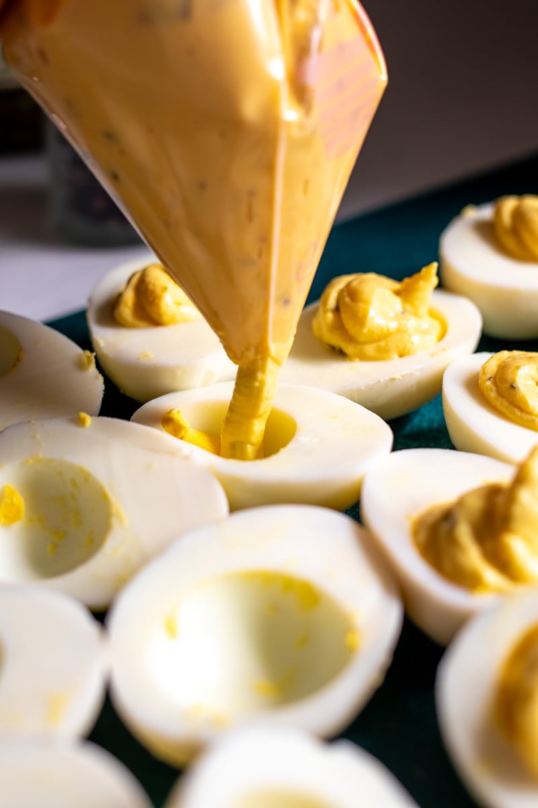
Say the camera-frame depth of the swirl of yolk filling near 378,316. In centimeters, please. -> Somewhere near 28.3 cm.
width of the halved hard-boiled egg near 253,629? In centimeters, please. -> The halved hard-boiled egg near 253,629: about 3.7 cm.
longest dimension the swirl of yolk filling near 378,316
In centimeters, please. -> About 2.6 cm, I think.
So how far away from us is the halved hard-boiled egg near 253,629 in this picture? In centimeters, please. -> It's about 23.1 cm away.
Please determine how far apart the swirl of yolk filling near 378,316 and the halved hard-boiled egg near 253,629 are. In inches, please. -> Close to 3.3 in.
